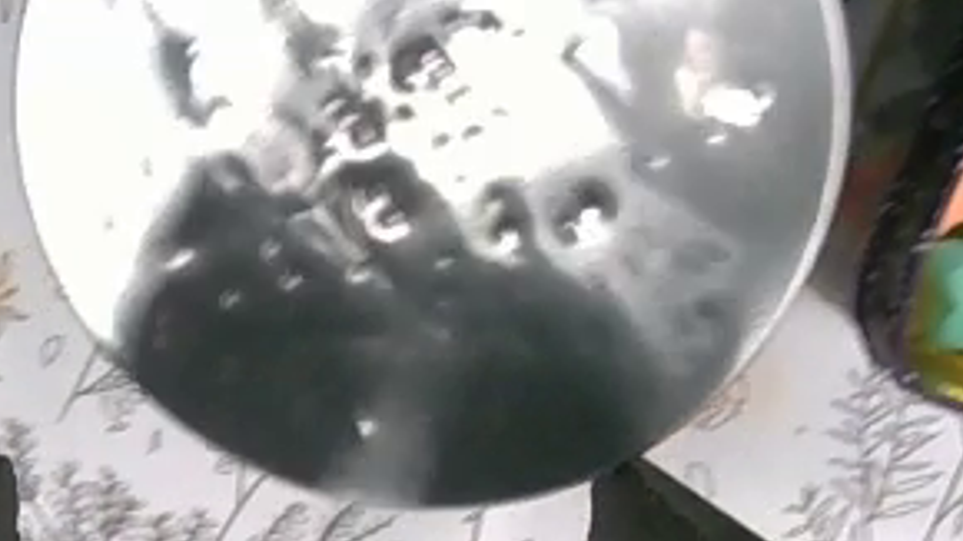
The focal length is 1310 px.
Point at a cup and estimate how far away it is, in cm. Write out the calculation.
Location: (413, 137)
Endpoints: (14, 97), (848, 97)
Span in the image = 848 - 14 = 834 px
Actual span ≈ 8.3 cm
Distance = focal length × actual span / span in the image = 1310 × 8.3 / 834 = 13.0 cm
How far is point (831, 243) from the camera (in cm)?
22.7
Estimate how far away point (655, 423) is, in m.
0.136
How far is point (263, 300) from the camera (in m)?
0.137
